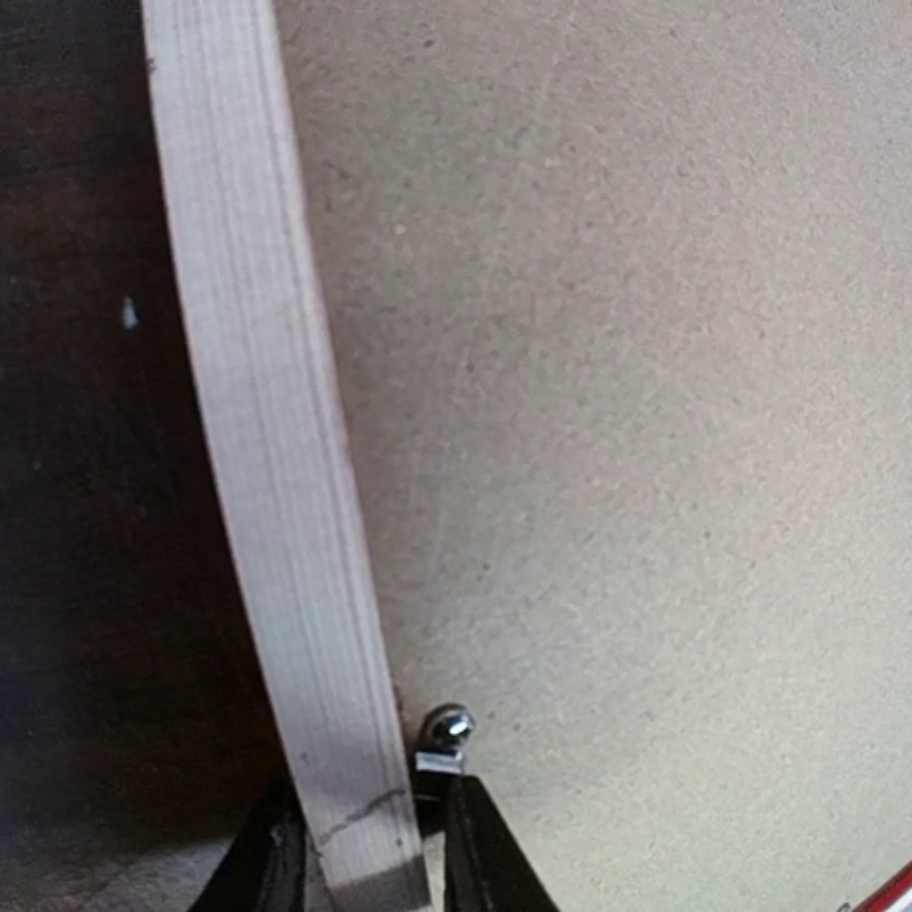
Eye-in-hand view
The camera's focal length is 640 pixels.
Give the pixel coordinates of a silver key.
not in this picture
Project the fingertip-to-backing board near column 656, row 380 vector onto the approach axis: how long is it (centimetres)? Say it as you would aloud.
two centimetres
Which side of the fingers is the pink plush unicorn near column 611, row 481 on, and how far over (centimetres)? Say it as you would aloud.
not in the image
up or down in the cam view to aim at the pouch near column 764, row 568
pouch not visible
